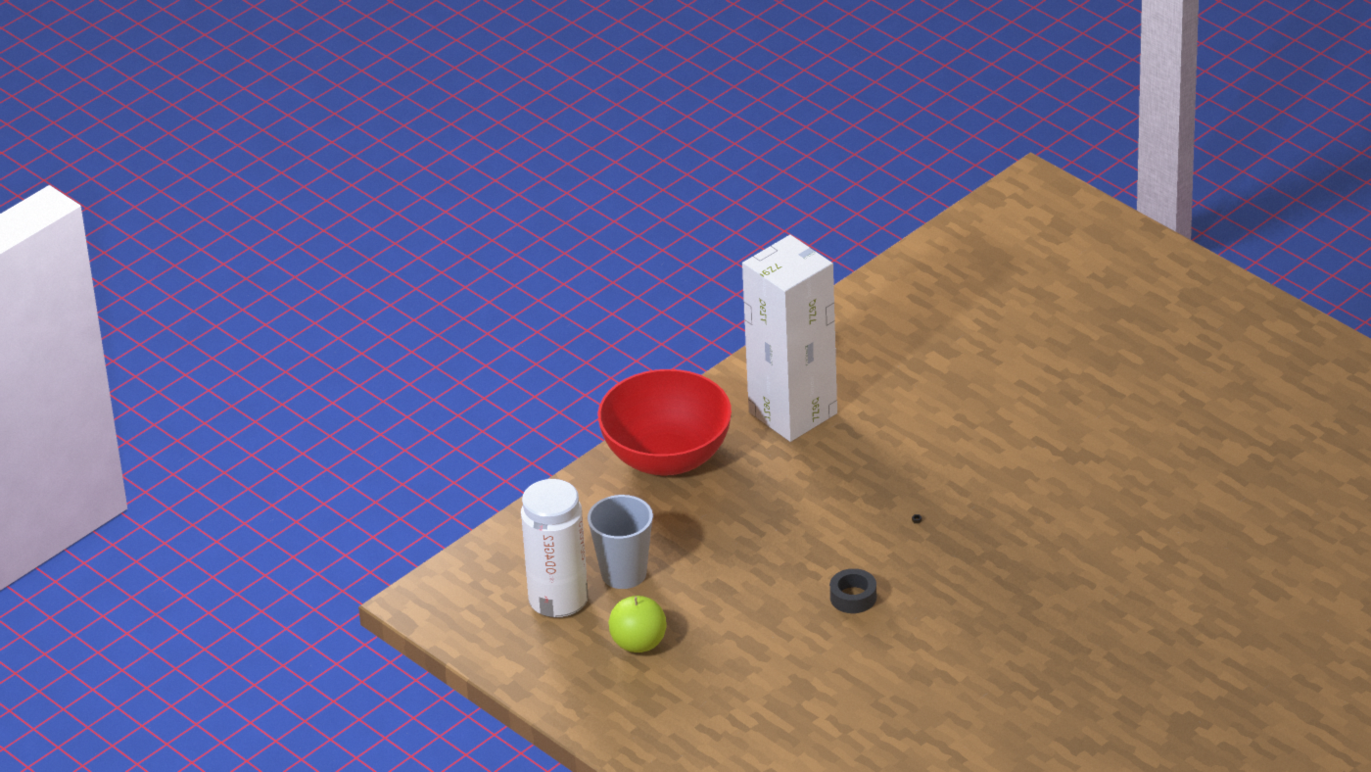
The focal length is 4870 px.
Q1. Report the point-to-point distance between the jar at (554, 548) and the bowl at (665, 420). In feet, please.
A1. distance from the jar at (554, 548) to the bowl at (665, 420) is roughly 1.1 feet

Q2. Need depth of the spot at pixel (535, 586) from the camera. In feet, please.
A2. The distance from the camera to the spot at pixel (535, 586) is 16.6 feet.

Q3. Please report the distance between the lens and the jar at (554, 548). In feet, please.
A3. In camera coordinates, the jar at (554, 548) has a depth of 16.5 feet.

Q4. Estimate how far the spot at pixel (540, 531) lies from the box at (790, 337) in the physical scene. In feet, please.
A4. The straight-line distance between the box at (790, 337) and the spot at pixel (540, 531) is 1.3 feet.

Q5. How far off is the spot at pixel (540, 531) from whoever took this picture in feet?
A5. The spot at pixel (540, 531) lies at roughly 16.5 feet from the camera.

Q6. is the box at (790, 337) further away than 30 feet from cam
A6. No.

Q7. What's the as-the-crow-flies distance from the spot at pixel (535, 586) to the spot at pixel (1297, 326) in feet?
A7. Straight-line distance, the spot at pixel (535, 586) to the spot at pixel (1297, 326): 3.1 feet.

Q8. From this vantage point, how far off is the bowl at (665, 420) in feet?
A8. In this image, the depth of the bowl at (665, 420) is roughly 17.4 feet.

